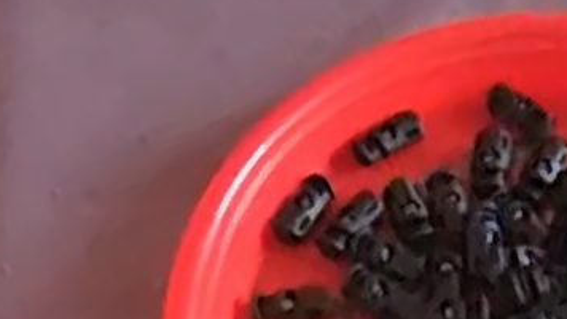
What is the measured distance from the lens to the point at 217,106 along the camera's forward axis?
1.520ft

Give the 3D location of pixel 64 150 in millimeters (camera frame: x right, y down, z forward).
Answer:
(-86, -3, 452)

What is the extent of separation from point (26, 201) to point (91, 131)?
0.04 meters

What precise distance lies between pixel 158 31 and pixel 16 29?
0.202 ft

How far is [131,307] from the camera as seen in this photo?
40.8cm

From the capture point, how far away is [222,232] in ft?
1.29

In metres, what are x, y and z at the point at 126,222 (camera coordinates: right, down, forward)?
(-0.059, 0.024, 0.430)

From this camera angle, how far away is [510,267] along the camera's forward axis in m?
0.38

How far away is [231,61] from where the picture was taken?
475mm

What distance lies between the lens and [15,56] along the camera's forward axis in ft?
1.59

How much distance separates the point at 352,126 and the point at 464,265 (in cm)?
7.6

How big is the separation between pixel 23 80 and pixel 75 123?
0.03 meters

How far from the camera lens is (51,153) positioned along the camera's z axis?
0.45 m

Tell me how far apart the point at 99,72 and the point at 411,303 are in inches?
6.83

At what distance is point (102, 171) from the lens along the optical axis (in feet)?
1.46

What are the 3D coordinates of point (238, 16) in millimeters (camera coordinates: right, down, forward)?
(-19, -61, 491)

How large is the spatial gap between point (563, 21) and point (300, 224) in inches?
5.12

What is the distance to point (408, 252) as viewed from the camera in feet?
1.30
